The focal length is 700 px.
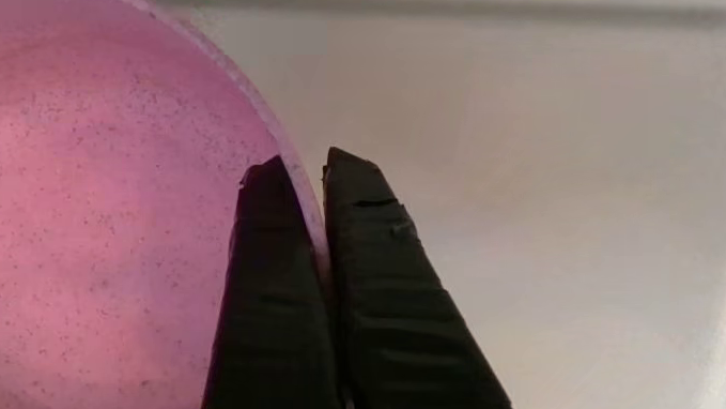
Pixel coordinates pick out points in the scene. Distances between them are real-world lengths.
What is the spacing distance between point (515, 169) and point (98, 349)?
0.451 feet

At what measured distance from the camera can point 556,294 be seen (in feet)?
0.764

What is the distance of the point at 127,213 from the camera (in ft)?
0.529

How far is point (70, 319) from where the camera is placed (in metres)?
0.161

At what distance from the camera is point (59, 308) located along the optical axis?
0.161m

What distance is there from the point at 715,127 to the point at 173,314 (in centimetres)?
15.3

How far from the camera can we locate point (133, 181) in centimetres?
16.0

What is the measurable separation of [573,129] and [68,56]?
145mm

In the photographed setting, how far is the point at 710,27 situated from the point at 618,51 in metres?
0.022

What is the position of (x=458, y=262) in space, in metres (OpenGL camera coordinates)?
(0.031, -0.020, -0.243)

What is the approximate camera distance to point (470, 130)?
0.230 m

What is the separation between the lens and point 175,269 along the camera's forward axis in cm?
16.1

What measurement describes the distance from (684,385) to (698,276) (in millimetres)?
36

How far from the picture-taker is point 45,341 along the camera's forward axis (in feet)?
0.525

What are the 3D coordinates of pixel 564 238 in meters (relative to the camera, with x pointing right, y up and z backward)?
(0.061, -0.011, -0.227)

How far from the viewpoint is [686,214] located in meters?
0.211

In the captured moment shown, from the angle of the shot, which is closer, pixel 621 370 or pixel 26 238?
pixel 26 238

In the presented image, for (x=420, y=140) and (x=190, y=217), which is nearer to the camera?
(x=190, y=217)

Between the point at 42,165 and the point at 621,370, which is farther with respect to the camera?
the point at 621,370

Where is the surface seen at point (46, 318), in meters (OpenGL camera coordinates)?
(-0.078, -0.028, -0.160)

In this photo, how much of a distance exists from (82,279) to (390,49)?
12.6 cm
